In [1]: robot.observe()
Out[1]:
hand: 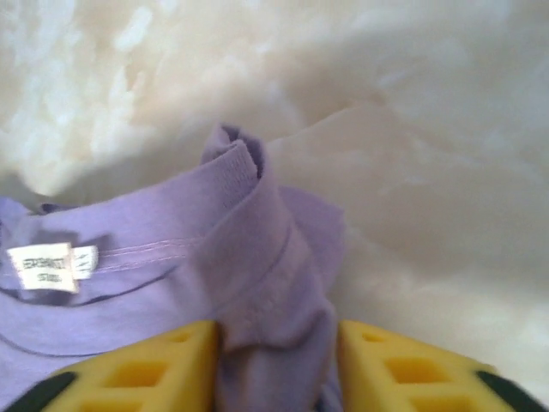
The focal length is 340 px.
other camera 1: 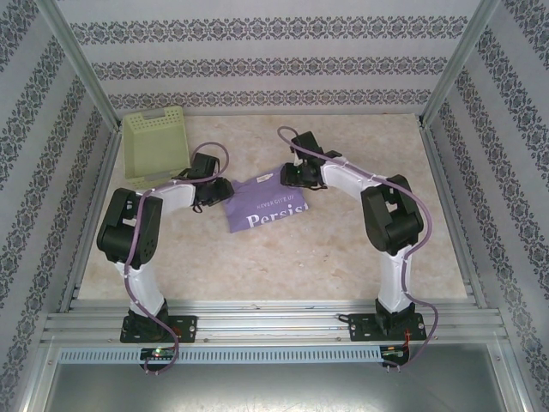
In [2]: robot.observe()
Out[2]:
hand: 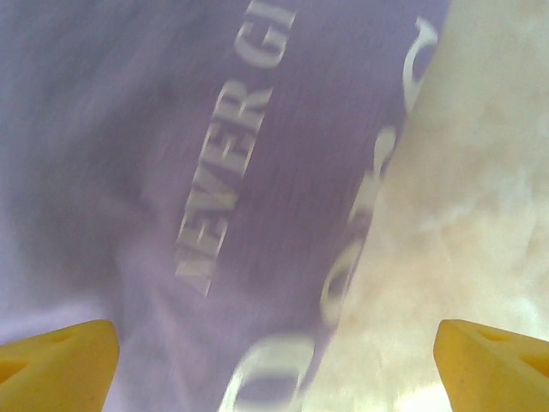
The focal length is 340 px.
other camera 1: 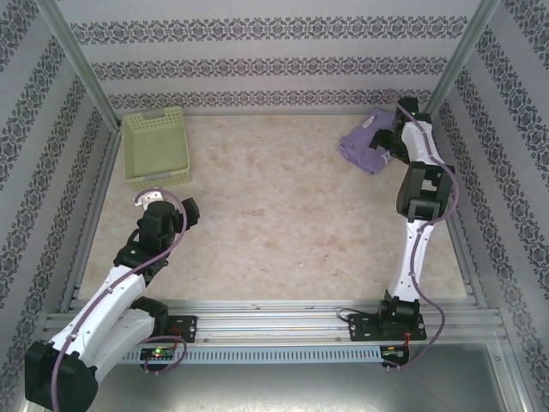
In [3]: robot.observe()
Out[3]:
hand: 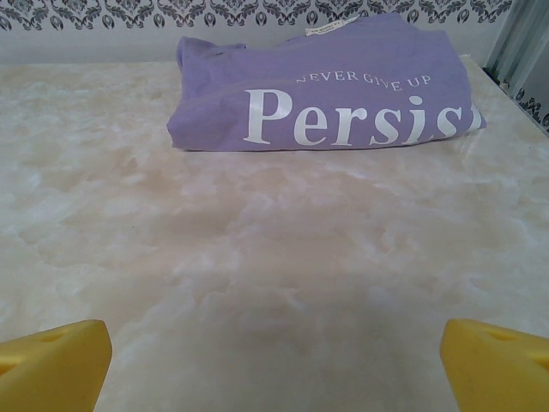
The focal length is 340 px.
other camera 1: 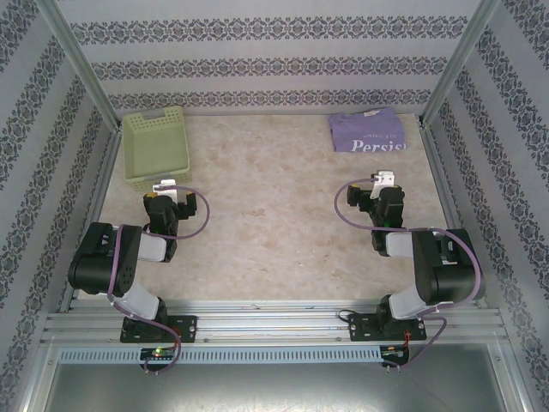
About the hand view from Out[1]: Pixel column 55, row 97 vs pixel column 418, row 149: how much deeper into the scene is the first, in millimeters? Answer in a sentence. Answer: From the viewpoint, pixel column 55, row 97 is farther than pixel column 418, row 149 by approximately 57 millimetres.
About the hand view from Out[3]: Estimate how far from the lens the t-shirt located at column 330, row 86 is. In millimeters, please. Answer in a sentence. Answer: The distance between the lens and the t-shirt located at column 330, row 86 is 261 millimetres.
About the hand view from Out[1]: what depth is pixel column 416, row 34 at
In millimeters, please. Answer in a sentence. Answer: Relative to the camera, pixel column 416, row 34 sits at a depth of 128 millimetres.
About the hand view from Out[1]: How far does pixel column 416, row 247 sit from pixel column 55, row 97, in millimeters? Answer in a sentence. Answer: Measured point to point, pixel column 55, row 97 and pixel column 416, row 247 are 198 millimetres apart.
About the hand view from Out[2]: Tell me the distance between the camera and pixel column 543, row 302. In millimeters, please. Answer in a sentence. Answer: The picture puts pixel column 543, row 302 at a depth of 120 millimetres.
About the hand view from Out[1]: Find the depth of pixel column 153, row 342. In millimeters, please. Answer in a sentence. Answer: Along the camera's viewing axis, pixel column 153, row 342 is 77 millimetres out.
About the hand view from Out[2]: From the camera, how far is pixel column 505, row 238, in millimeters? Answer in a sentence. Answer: The z-distance from the camera to pixel column 505, row 238 is 119 millimetres.
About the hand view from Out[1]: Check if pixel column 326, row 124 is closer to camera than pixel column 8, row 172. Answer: yes
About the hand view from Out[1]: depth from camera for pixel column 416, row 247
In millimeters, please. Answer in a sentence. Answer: The distance from the camera to pixel column 416, row 247 is 127 millimetres.
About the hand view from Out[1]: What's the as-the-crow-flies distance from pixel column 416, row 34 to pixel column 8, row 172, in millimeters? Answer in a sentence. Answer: The Euclidean distance from pixel column 416, row 34 to pixel column 8, row 172 measures 226 millimetres.
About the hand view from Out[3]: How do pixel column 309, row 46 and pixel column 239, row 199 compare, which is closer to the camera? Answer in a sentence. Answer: Looking at pixel column 309, row 46 and pixel column 239, row 199, the camera sits closer to pixel column 239, row 199.
